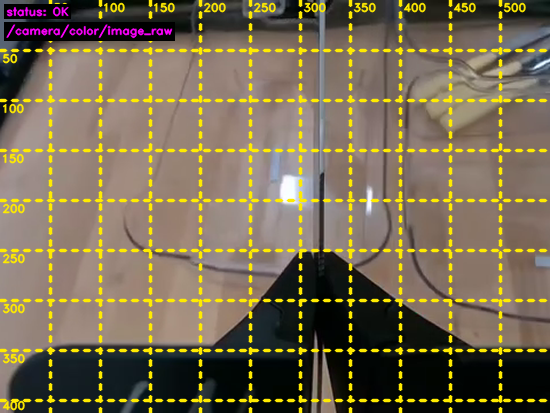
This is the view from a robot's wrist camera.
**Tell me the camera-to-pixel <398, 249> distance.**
31cm or so.

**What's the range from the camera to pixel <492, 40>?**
I'd say 39cm.

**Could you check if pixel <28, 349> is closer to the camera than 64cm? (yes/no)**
yes

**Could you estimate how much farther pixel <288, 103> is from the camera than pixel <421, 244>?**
Estimated 9cm.

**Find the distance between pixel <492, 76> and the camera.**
Maybe 37cm.

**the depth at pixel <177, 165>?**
Estimated at 38cm.

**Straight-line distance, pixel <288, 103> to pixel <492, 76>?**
Looks like 21cm.

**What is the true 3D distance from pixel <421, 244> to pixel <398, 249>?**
2cm

